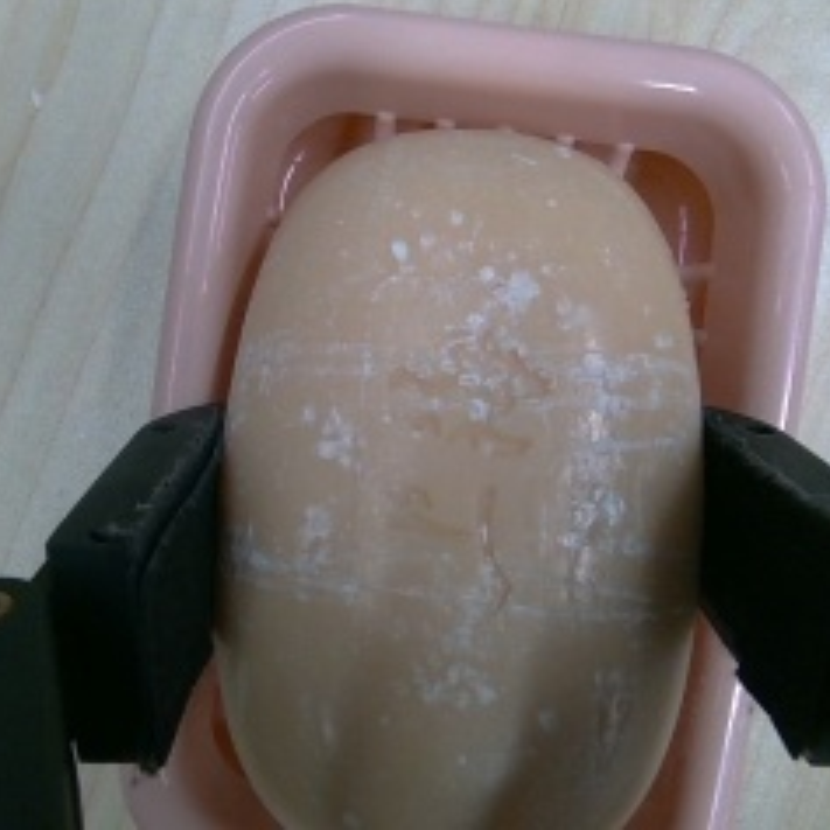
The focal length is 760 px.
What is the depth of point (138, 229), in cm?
13.2
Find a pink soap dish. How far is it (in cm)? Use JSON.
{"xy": [344, 75], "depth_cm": 10.7}
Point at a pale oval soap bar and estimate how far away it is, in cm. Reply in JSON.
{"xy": [464, 432], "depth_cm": 7.4}
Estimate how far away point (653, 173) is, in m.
0.11
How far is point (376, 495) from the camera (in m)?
0.07
